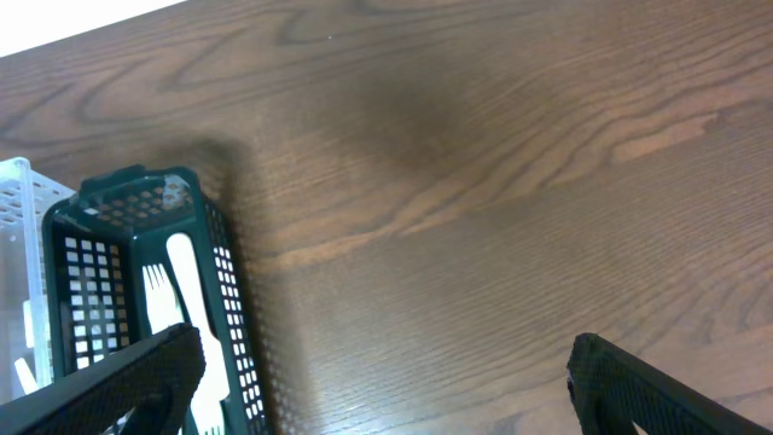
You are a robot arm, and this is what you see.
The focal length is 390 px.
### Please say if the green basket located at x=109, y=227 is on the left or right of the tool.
Should be left.

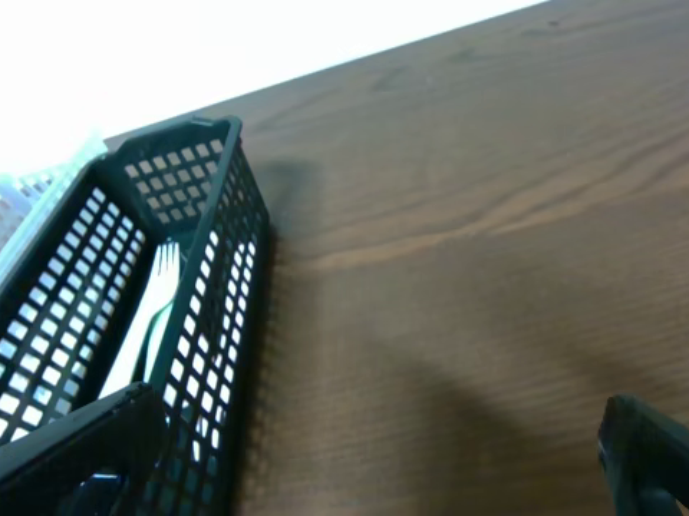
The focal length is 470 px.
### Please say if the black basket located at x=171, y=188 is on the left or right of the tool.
Should be left.

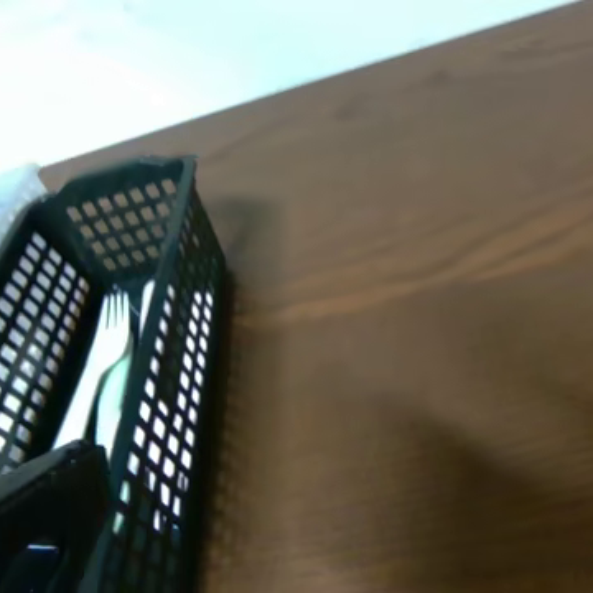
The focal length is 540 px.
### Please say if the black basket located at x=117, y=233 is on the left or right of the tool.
Should be left.

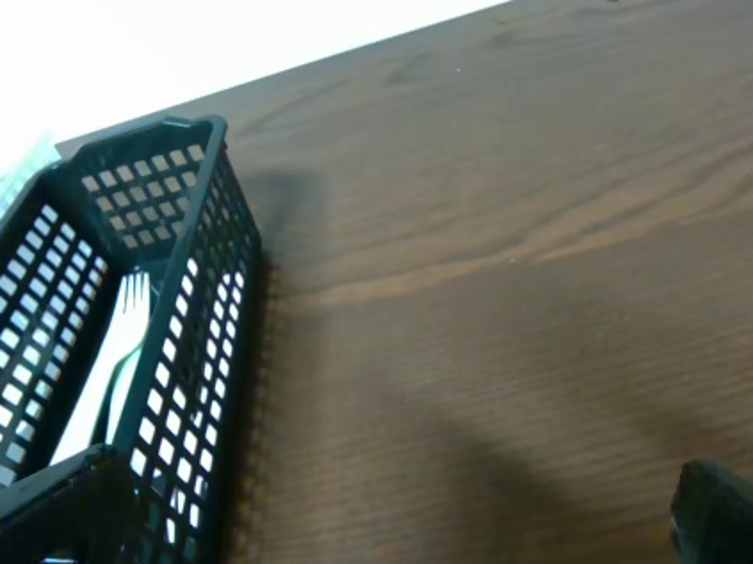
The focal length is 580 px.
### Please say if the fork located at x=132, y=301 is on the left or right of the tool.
Should be left.

